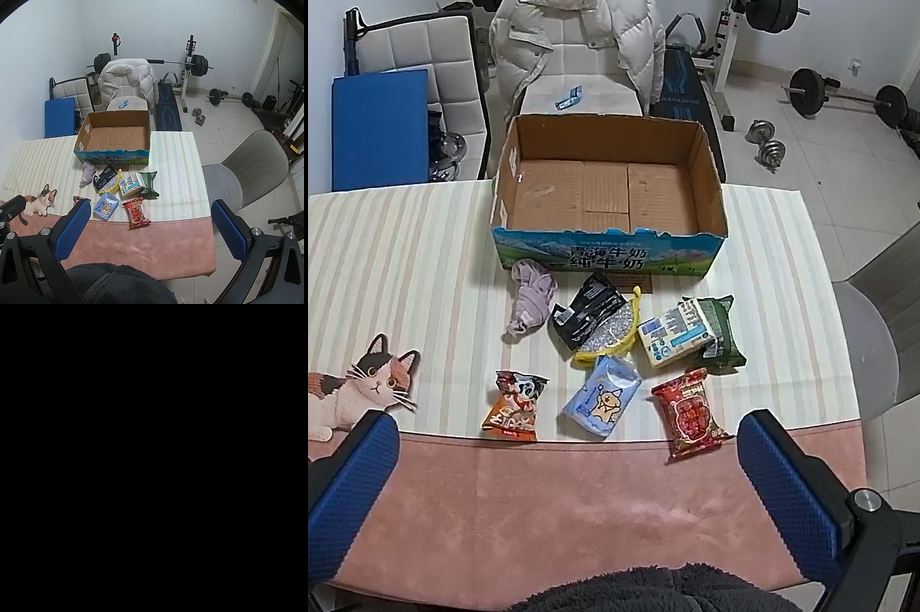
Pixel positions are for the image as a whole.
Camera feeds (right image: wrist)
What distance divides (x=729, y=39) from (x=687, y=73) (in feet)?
1.043

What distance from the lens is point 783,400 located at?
575 millimetres

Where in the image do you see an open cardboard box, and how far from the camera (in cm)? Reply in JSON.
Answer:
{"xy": [607, 192], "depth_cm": 70.3}

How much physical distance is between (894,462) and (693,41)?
2232 millimetres

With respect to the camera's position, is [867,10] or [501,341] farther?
[867,10]

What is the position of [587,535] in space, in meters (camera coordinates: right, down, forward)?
(-0.027, 0.293, 0.469)

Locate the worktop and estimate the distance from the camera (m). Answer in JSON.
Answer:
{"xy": [310, 253], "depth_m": 0.605}

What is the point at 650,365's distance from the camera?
581 millimetres

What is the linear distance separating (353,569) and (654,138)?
0.841m

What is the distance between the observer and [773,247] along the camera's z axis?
698mm

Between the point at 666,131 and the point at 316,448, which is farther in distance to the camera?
the point at 666,131

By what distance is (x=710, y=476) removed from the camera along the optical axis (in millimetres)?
517

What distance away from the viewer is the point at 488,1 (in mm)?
1334

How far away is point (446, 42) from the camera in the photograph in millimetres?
910

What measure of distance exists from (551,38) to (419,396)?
125.9cm

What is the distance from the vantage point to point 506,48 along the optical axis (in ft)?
3.958

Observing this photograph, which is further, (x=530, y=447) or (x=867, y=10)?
(x=867, y=10)

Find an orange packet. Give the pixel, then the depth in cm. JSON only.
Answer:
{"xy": [513, 398], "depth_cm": 50.9}

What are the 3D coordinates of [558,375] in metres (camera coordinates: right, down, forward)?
(-0.075, 0.096, 0.562)

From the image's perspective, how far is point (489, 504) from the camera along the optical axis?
1.548 feet
